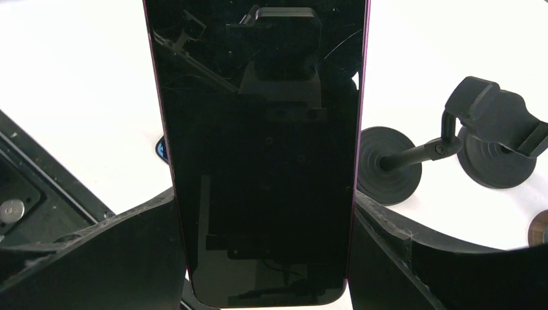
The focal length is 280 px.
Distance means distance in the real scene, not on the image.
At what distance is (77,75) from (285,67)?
1.395 ft

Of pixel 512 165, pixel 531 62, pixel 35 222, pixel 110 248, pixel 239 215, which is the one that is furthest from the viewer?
pixel 531 62

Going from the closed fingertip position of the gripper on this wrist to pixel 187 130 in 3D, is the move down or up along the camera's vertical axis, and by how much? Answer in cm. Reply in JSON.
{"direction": "up", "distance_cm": 2.6}

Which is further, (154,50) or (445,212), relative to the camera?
(445,212)

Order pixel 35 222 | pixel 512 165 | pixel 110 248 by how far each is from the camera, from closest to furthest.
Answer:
pixel 110 248
pixel 35 222
pixel 512 165

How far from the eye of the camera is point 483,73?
0.435 m

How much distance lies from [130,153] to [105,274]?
35.6 centimetres

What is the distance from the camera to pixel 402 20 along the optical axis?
44.3cm

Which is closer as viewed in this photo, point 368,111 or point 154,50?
point 154,50

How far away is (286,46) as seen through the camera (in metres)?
0.090

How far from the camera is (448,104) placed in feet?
0.628

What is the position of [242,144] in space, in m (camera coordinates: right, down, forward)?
(-0.011, -0.003, 0.101)

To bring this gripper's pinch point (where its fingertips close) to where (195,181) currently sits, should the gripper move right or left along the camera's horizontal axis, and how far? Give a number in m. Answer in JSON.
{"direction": "left", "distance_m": 0.027}

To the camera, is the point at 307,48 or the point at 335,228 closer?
the point at 307,48

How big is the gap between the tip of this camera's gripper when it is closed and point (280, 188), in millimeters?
43

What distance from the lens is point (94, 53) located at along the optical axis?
15.90 inches

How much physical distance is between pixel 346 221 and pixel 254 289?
0.050m

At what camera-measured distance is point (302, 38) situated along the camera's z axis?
8.9 centimetres

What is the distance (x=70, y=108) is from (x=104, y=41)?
0.110 m

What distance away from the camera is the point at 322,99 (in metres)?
0.096

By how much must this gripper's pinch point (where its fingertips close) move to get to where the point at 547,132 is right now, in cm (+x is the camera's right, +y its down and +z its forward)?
(19.5, -3.3, 4.3)

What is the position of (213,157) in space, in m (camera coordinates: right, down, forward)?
(-0.021, 0.002, 0.103)

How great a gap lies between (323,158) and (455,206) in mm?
387

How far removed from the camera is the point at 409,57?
43.2 centimetres

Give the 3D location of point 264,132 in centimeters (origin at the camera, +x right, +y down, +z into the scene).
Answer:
(-0.3, -0.7, 9.9)

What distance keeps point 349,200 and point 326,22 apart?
0.065 m

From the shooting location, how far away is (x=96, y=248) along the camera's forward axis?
6.3 centimetres
